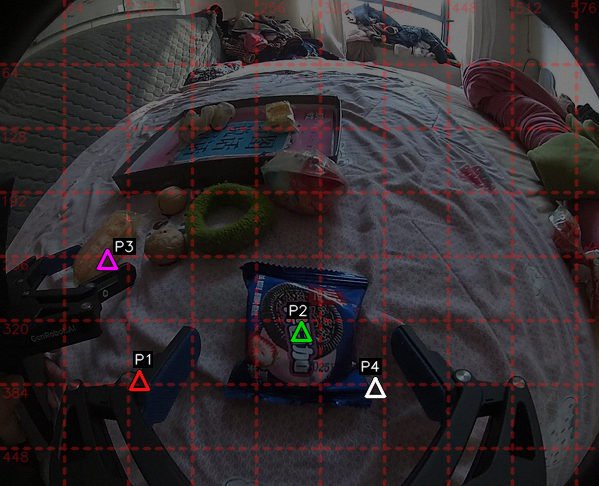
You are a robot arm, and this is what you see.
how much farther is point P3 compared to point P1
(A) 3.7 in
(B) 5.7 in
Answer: (A)
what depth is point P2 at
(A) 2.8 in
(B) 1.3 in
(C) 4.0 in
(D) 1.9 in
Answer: (C)
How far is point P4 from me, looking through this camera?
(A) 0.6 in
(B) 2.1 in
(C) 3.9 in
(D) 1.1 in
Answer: (C)
